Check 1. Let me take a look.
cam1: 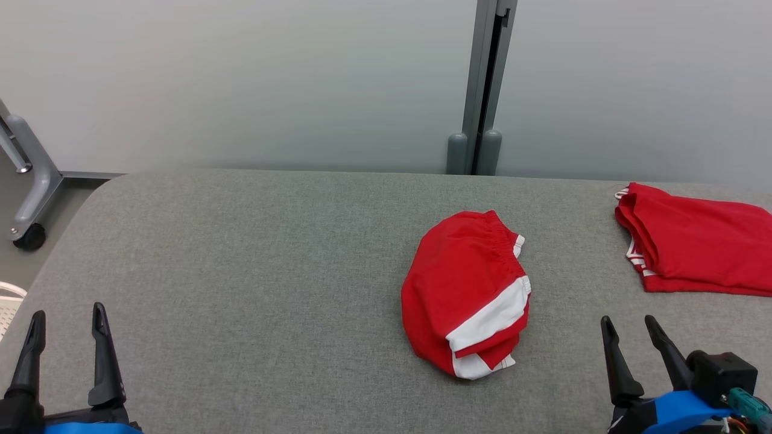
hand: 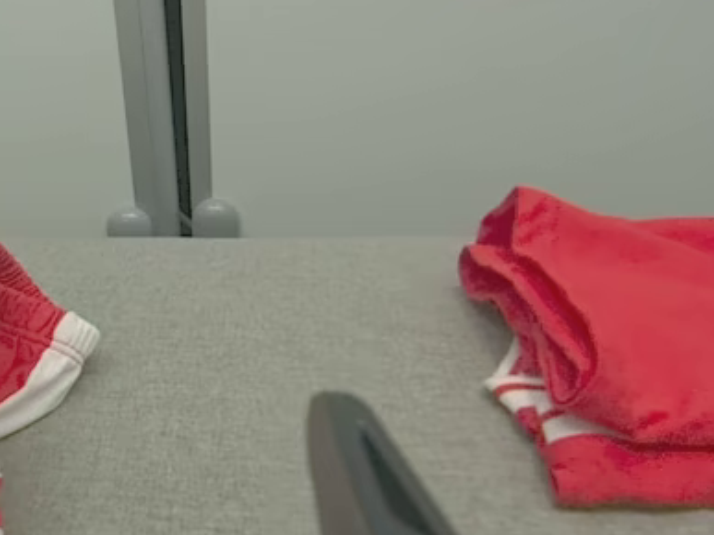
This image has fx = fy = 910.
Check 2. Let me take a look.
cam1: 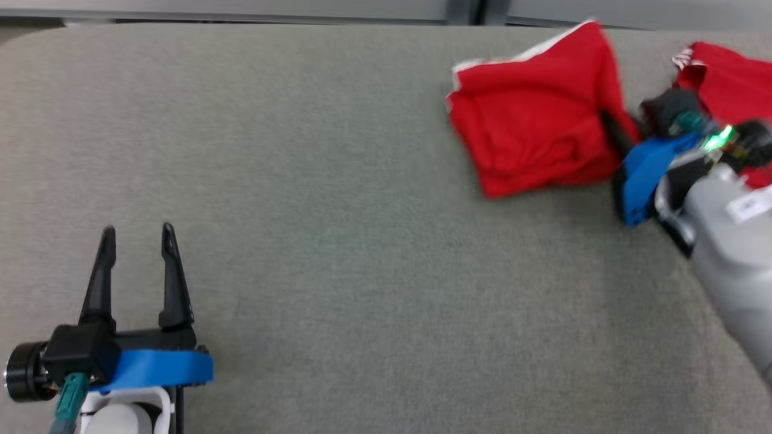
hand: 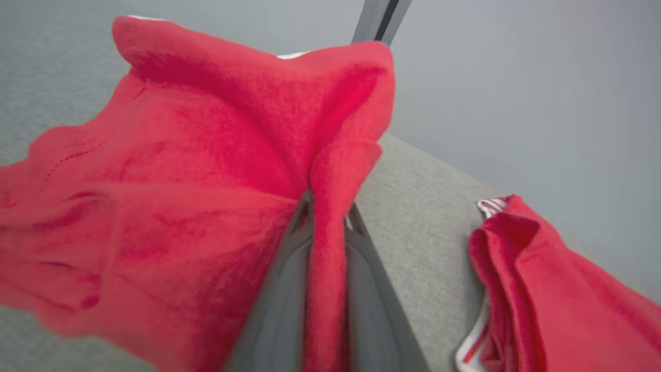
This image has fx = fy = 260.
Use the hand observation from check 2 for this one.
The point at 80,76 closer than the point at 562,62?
Yep

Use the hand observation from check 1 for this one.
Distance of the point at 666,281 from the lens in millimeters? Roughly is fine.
~353 millimeters

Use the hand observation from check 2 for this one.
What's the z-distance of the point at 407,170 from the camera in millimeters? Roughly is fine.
~223 millimeters

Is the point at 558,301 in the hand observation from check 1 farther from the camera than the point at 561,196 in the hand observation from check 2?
Nope

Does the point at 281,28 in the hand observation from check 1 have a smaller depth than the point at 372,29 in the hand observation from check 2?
Nope

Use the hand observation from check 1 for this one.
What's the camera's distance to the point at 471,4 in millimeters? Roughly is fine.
~662 millimeters

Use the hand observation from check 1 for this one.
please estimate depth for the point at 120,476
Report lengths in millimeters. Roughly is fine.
~267 millimeters

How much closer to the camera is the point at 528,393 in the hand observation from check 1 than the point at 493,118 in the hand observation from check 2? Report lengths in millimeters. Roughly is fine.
117 millimeters

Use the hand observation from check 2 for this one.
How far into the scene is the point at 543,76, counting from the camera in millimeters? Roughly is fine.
~354 millimeters

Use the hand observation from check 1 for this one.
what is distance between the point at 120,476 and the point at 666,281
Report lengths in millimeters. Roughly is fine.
~206 millimeters

